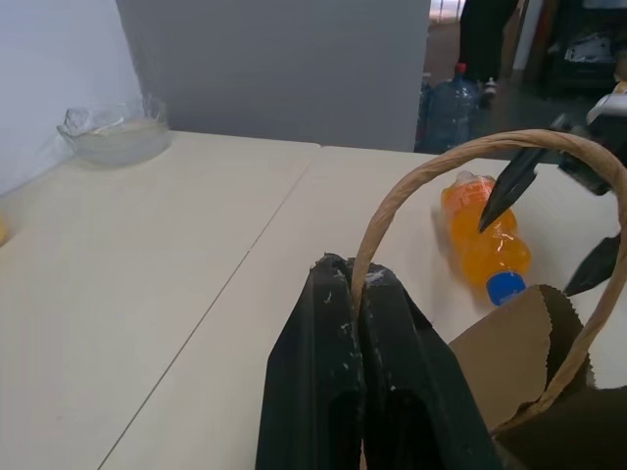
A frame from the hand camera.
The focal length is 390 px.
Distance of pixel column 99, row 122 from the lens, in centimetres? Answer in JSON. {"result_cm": 67.6}
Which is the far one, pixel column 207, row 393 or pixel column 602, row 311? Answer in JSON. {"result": "pixel column 207, row 393"}
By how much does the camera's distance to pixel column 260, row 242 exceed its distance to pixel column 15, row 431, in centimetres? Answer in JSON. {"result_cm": 16.2}
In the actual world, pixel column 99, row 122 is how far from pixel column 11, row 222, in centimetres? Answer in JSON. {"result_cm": 25.9}
